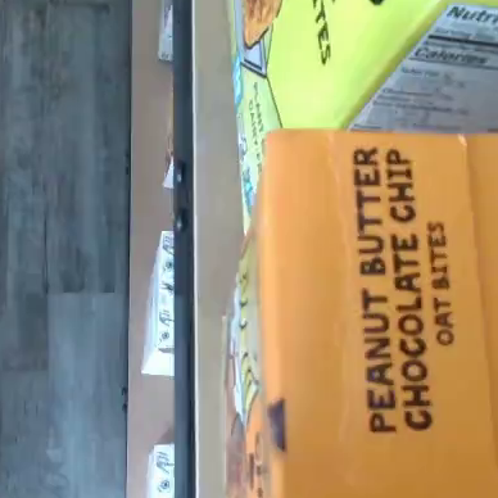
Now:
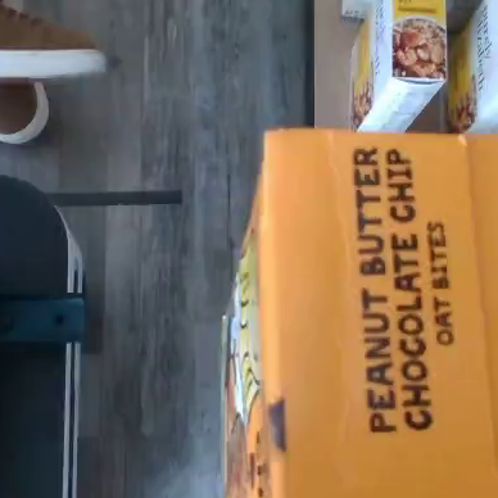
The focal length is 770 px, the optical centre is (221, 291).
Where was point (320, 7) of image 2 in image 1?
[138, 49]
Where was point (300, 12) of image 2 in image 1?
[124, 55]
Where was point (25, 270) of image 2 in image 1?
out of view
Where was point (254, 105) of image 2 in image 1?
[75, 146]
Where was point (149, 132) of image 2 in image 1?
out of view
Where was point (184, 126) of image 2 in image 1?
out of view
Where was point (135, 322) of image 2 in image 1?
out of view
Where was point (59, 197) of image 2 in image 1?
out of view
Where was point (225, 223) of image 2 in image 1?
[40, 267]
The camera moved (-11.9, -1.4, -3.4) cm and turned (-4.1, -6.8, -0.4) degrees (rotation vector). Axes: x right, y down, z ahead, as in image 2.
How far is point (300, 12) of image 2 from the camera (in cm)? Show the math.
Match in image 1: (124, 55)
Lens distortion: small
Without the rotation = (124, 55) rotated by (4.1, 6.8, 0.4) degrees = (217, -5)
Disparity in x = 217 - 300 = -83 px
Pixels from centre = 217 - 221 = -4 px
Depth = (focal length * move right - pixels from centre * move ahead) / disparity = (770 * (-11.9) - (-4) * (-3.4)) / (-83) = (-9163 - 13.6) / (-83) = -9176.6 / (-83) = 110.6 cm
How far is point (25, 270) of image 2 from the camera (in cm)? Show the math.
Match in image 1: out of view, so can't triangulate
Depth by eye ≈ 70.1 cm
